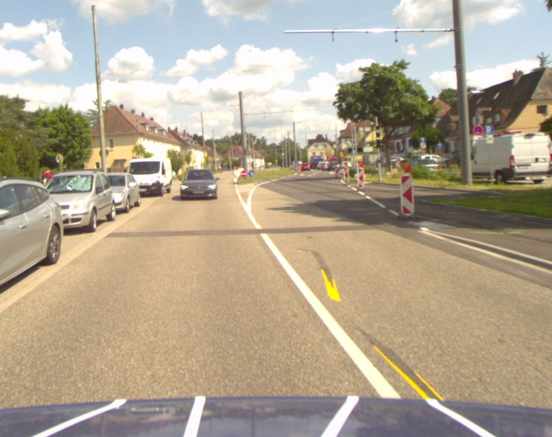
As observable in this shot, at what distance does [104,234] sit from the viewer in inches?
441

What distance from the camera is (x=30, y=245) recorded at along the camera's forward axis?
604 centimetres

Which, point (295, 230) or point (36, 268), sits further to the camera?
point (295, 230)

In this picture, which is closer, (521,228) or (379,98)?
(521,228)

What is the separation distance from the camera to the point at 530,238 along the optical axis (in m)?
10.6

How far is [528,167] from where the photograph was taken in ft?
78.0

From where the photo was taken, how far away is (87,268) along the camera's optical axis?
24.3ft

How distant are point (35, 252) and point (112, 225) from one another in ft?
22.2

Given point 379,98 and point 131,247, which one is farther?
point 379,98

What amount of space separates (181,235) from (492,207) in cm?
1078

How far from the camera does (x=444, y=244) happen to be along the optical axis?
32.3ft

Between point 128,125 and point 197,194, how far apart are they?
133 ft

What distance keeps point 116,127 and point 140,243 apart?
5135cm

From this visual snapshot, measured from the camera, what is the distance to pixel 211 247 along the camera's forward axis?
9.43 metres

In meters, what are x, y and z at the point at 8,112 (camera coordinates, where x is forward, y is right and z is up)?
(41.08, -27.35, 10.53)

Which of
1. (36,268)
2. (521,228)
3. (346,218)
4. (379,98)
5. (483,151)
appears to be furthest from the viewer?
(379,98)

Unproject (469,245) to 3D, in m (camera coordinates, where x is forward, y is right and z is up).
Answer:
(9.53, 3.56, -0.46)

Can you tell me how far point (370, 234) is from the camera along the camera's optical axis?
11161mm

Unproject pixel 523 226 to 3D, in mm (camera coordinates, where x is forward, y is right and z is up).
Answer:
(12084, 5734, -119)

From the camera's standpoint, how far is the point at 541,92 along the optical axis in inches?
1904

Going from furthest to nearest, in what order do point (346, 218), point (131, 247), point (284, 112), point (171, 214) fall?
point (284, 112) → point (171, 214) → point (346, 218) → point (131, 247)

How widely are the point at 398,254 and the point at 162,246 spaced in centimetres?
473

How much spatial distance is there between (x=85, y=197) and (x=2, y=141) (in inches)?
663
